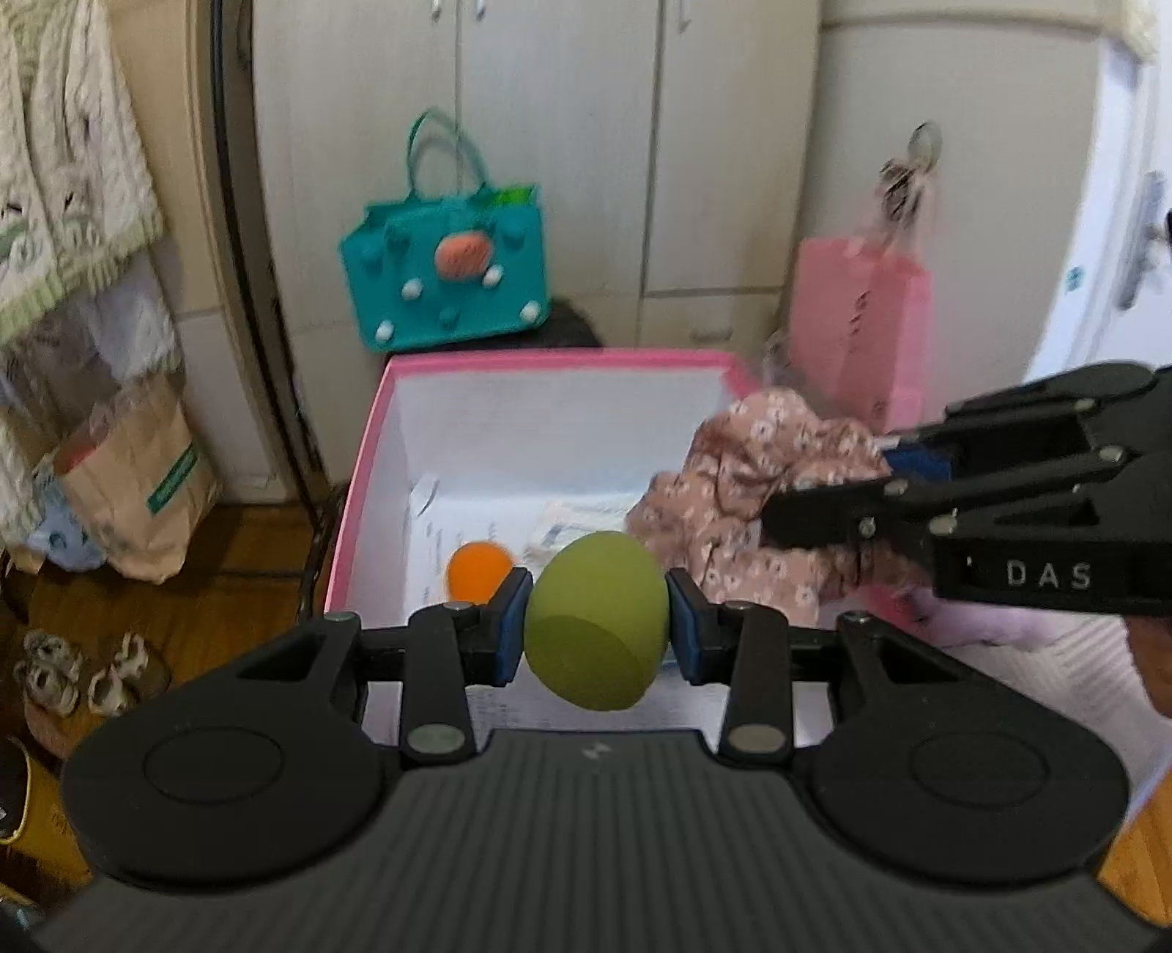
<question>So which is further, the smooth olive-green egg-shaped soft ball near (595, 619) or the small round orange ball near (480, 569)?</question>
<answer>The small round orange ball.</answer>
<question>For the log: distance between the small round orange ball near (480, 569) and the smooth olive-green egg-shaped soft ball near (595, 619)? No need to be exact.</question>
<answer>Approximately 6 inches.</answer>
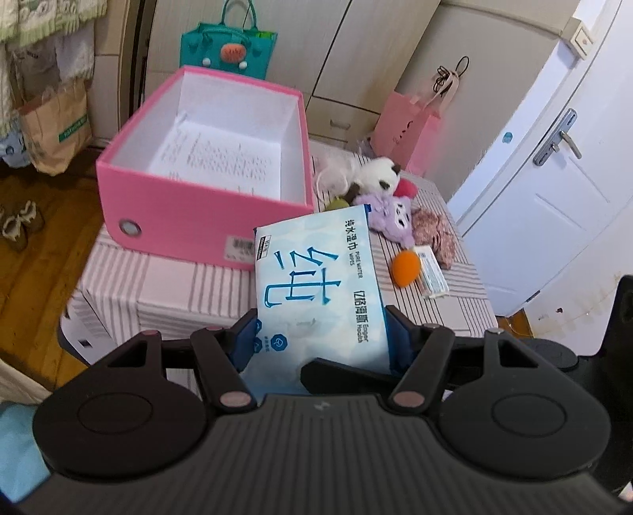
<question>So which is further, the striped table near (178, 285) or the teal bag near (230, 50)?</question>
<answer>The teal bag.</answer>
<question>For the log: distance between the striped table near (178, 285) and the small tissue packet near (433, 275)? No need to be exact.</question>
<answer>Approximately 13 inches.</answer>
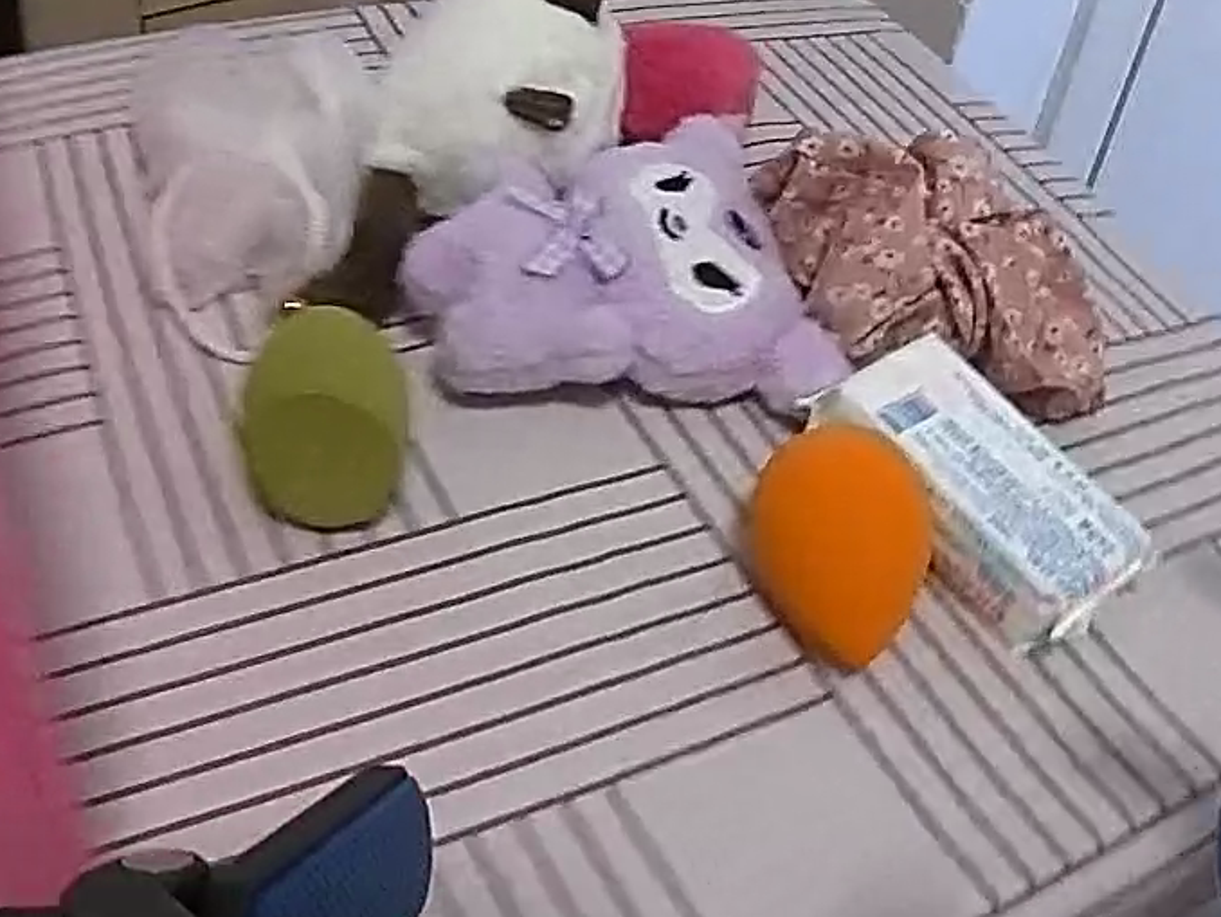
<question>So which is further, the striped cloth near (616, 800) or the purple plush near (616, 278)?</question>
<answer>The purple plush.</answer>
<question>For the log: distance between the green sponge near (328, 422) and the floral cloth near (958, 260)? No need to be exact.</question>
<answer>Approximately 7 inches.</answer>
